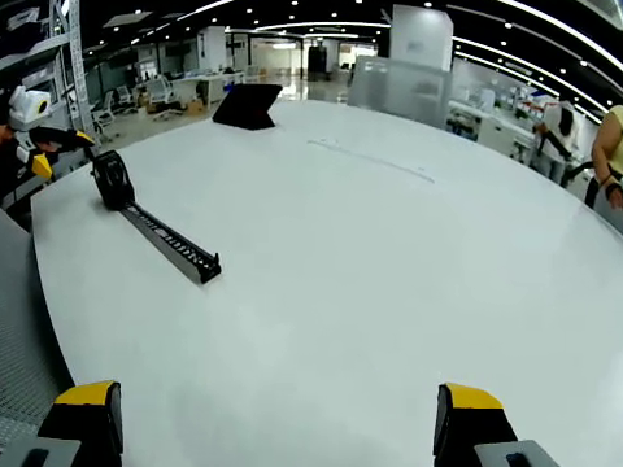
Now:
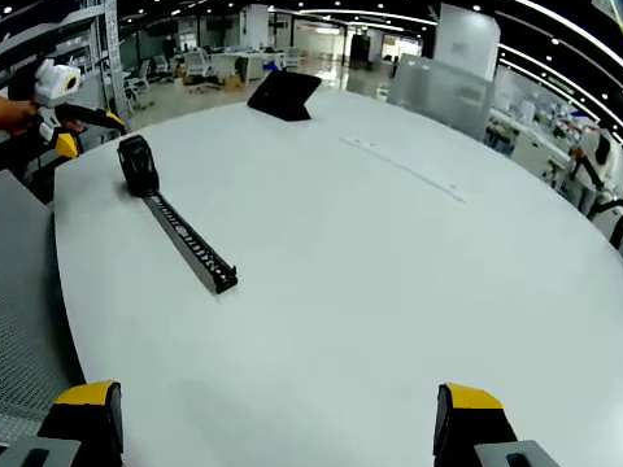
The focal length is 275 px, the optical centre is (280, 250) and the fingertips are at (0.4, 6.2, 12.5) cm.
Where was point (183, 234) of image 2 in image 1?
[163, 235]
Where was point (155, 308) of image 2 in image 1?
[140, 306]
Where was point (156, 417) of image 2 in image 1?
[151, 414]
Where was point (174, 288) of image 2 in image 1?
[158, 285]
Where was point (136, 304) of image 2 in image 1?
[121, 304]
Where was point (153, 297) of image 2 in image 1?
[138, 296]
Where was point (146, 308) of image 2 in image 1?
[131, 307]
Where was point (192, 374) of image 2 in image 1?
[184, 365]
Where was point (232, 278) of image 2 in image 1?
[216, 266]
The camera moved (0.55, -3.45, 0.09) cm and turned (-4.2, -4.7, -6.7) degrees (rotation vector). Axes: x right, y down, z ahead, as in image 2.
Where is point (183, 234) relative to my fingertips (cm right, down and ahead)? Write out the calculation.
In image 1: (163, 235)
Lens distortion: small
Without the rotation = (163, 235) rotated by (4.2, 4.7, 6.7) degrees = (192, 203)
Parallax in y = 203 - 234 = -31 px
Pixels from centre = 203 - 250 = -47 px
Depth = (focal length · move down - pixels from centre · move ahead) / parallax = (275 · (-3.45) - (-47) · 0.09) / (-31) = (-948.75 - (-4.23)) / (-31) = -944.52 / (-31) = 30.5 cm
Right of the camera ≈ -11.2 cm
Down from the camera ≈ -1.9 cm
From the fingertips = (right, down, depth) - fingertips = (-11.2, -1.9, 30.5) - (0.4, 6.2, 12.5) = (-11.6, -8.1, 18.0) cm
If I closed now, would that point be between the fingertips? no
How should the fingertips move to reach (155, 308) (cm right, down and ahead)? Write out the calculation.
In image 1: (140, 306)
Lens distortion: noticeable, but triangulation still works here
Without the rotation = (140, 306) rotated by (4.2, 4.7, 6.7) degrees = (164, 269)
Parallax in y = 269 - 308 = -39 px
Pixels from centre = 269 - 250 = 19 px
Depth = (focal length · move down - pixels from centre · move ahead) / parallax = (275 · (-3.45) - 19 · 0.09) / (-39) = (-948.75 - 1.71) / (-39) = -950.46 / (-39) = 24.4 cm
Right of the camera ≈ -12.2 cm
Down from the camera ≈ 5.6 cm
From the fingertips = (right, down, depth) - fingertips = (-12.2, 5.6, 24.4) - (0.4, 6.2, 12.5) = (-12.6, -0.6, 11.9) cm
If I closed now, would that point be between the fingertips? no
